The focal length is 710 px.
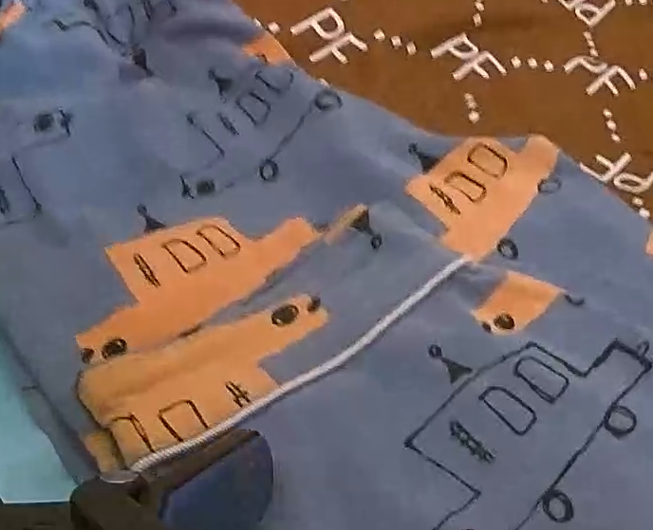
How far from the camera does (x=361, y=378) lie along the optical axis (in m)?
0.197

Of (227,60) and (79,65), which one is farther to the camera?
(227,60)

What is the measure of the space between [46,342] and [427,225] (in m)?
0.142

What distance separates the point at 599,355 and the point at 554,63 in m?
0.203

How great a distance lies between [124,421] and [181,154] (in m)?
0.142

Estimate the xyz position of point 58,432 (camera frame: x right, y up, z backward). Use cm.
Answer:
(-7.2, -4.2, -17.3)

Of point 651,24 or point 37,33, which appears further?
point 651,24

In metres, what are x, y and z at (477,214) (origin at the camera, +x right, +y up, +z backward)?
(0.058, 0.019, -0.267)

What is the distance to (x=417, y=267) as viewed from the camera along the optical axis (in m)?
0.224

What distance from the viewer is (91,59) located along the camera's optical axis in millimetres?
273

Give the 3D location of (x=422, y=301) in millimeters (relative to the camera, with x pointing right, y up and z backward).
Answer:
(29, -11, -216)

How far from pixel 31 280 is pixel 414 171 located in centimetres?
15.2

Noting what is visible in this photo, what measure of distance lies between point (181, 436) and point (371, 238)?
9.5 centimetres

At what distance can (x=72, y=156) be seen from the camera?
0.813ft

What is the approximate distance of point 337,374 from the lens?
7.76 inches

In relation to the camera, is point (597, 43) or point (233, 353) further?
point (597, 43)

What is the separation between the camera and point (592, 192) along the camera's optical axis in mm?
266

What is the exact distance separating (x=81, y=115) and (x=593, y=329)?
0.661ft

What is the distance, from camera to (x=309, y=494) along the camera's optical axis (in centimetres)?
16.8

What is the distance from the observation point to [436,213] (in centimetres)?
26.5

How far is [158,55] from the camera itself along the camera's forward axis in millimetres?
306

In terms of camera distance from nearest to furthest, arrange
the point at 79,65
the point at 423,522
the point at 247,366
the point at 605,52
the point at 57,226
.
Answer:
1. the point at 423,522
2. the point at 247,366
3. the point at 57,226
4. the point at 79,65
5. the point at 605,52

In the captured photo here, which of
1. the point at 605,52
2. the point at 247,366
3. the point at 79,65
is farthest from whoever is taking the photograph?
the point at 605,52
